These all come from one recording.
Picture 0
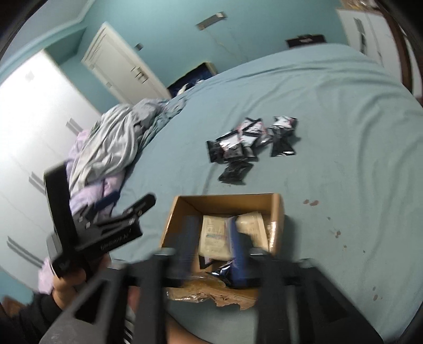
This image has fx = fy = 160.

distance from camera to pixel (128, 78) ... 195.2 cm
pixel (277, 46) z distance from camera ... 117.6 cm
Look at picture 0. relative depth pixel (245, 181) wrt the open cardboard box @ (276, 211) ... 12.7 cm
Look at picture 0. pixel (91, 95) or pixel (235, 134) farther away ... pixel (91, 95)
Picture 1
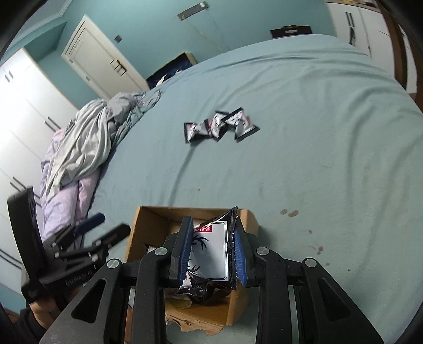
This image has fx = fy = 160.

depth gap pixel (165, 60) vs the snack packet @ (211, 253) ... 144.1 cm
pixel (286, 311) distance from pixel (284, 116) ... 33.1 cm
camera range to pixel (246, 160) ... 28.5 cm
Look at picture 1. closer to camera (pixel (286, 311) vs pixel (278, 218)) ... pixel (286, 311)
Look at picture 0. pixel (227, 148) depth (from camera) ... 34.9 cm
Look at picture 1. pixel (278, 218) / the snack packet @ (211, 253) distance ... 14.6 cm
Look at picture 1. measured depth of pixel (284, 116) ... 29.5 cm
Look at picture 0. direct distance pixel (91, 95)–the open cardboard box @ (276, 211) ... 309.9 cm
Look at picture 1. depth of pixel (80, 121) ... 60.4 cm
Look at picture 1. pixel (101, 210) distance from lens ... 45.2 cm
